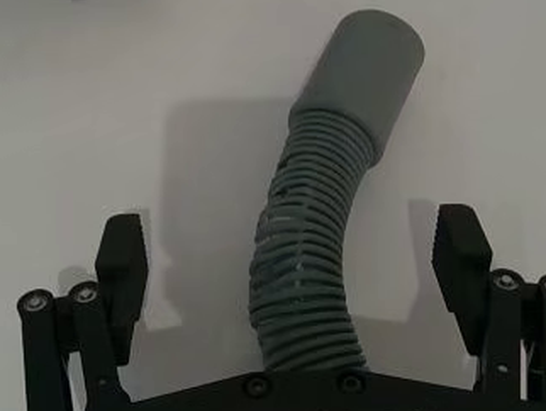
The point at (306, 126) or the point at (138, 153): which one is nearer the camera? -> The point at (306, 126)
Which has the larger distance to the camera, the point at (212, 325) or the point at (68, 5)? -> The point at (68, 5)
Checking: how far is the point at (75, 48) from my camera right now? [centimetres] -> 21 centimetres
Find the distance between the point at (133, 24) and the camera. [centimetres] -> 21 centimetres
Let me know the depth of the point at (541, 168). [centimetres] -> 19 centimetres
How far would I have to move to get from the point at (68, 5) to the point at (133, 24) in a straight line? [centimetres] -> 2 centimetres
